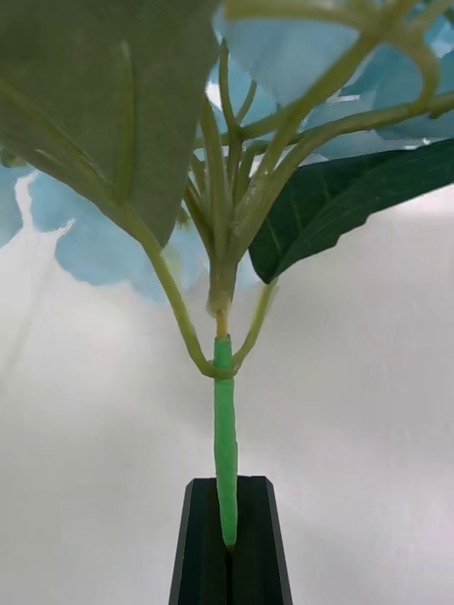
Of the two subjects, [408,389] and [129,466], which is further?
[129,466]

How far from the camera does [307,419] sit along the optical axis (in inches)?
6.42

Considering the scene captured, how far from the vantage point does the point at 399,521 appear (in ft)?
0.504

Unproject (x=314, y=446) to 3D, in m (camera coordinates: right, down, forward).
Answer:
(0.040, 0.063, 0.162)

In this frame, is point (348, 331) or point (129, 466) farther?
point (129, 466)

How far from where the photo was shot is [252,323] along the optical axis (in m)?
0.167

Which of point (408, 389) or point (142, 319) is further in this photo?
point (142, 319)

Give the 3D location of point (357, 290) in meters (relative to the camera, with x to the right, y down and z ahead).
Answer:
(0.058, -0.006, 0.160)

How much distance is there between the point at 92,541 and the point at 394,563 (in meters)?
0.142

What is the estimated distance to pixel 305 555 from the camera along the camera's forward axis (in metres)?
0.162

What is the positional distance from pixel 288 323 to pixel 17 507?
17.3 centimetres

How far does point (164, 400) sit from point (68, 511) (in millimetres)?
80

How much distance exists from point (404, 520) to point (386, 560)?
0.019 metres

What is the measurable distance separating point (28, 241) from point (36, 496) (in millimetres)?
135

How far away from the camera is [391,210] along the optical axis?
15.8 centimetres

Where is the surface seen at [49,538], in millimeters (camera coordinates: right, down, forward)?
(-90, 122, 191)

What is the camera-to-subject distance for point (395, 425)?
0.155m

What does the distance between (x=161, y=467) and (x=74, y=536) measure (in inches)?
2.44

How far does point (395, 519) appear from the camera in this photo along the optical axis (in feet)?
0.505

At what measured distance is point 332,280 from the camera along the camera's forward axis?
0.162 meters

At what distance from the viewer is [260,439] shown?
167 mm
